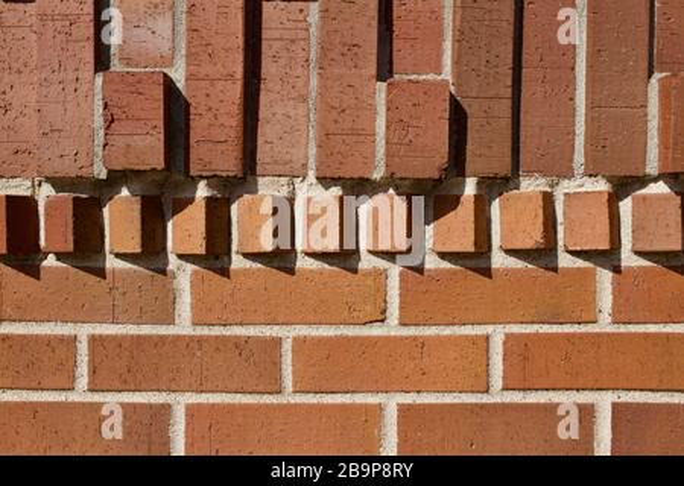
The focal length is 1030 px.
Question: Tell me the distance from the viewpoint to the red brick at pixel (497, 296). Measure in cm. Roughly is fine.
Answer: 102 cm

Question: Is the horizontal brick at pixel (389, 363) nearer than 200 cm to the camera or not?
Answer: Yes

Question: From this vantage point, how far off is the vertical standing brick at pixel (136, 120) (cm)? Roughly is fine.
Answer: 100 cm

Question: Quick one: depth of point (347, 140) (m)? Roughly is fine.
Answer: 1.01 m

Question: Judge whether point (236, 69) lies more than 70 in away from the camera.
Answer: No

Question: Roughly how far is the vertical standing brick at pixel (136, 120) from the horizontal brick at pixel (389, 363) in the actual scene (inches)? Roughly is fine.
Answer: 14 in

